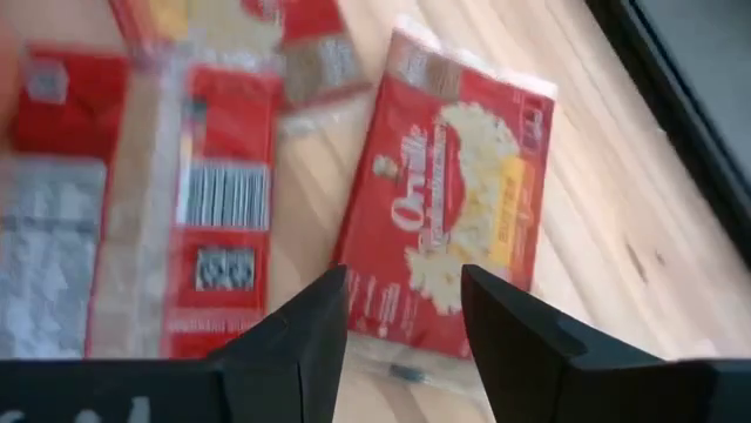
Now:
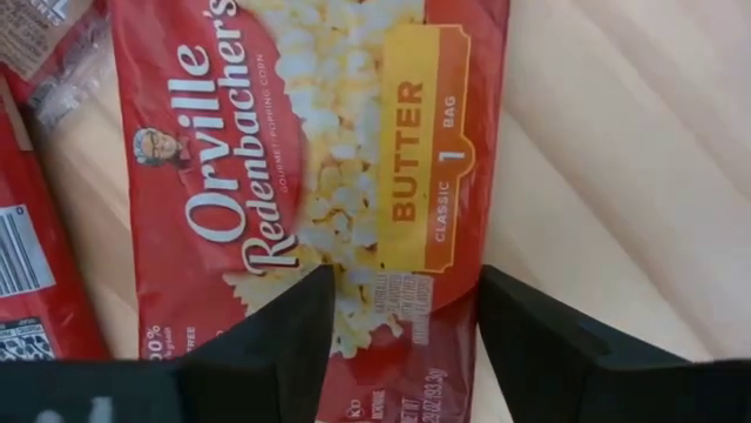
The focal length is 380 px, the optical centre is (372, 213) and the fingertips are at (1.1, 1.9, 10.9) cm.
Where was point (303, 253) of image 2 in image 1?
[451, 246]
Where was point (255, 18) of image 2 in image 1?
[454, 132]
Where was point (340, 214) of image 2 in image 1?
[474, 230]
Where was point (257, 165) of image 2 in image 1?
[438, 193]
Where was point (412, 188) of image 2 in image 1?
[507, 226]
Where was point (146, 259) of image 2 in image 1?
[358, 228]
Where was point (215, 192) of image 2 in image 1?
[411, 201]
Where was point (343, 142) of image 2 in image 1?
[482, 196]
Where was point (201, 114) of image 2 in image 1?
[415, 161]
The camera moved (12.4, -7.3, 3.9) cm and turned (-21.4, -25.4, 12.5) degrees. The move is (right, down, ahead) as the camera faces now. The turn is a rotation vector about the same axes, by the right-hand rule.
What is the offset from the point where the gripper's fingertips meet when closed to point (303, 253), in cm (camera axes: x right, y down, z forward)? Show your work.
Match in image 1: (451, 246)
Lens distortion: small
Without the rotation = (451, 246) rotated by (21.4, 25.4, -12.5) degrees = (661, 43)
Parallax in x = 661 − 303 = 358 px
Pixels from centre = 661 − 372 = 289 px
Depth = (focal length × move right − pixels from centre × move ahead) ÷ parallax = (380 × 12.4 − 289 × 3.9) ÷ 358 = (4712 − 1127.1) ÷ 358 = 3584.9 ÷ 358 = 10.0 cm
Right of the camera = (x − centre x) × depth ÷ focal length = (303 − 372) × 10.0 ÷ 380 = -1.8 cm
Down from the camera = (y − centre y) × depth ÷ focal length = (253 − 213) × 10.0 ÷ 380 = 1.1 cm
Offset = (right, down, depth) − fingertips = (-1.8, 1.1, 10.0) − (1.1, 1.9, 10.9) = (-2.9, -0.8, -0.9) cm
If I closed now, would that point be between the fingertips? maybe
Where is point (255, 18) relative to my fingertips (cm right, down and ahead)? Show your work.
Match in image 1: (454, 132)
Lens distortion: small
Without the rotation = (454, 132) rotated by (21.4, 25.4, -12.5) degrees = (657, -135)
Parallax in x = 657 − 255 = 402 px
Pixels from centre = 657 − 372 = 285 px
Depth = (focal length × move right − pixels from centre × move ahead) ÷ parallax = (380 × 12.4 − 285 × 3.9) ÷ 402 = (4712 − 1111.5) ÷ 402 = 3600.5 ÷ 402 = 9.0 cm
Right of the camera = (x − centre x) × depth ÷ focal length = (255 − 372) × 9.0 ÷ 380 = -2.8 cm
Down from the camera = (y − centre y) × depth ÷ focal length = (18 − 213) × 9.0 ÷ 380 = -4.6 cm
Offset = (right, down, depth) − fingertips = (-2.8, -4.6, 9.0) − (1.1, 1.9, 10.9) = (-3.9, -6.5, -1.9) cm
If I closed now, would that point be between the fingertips? no
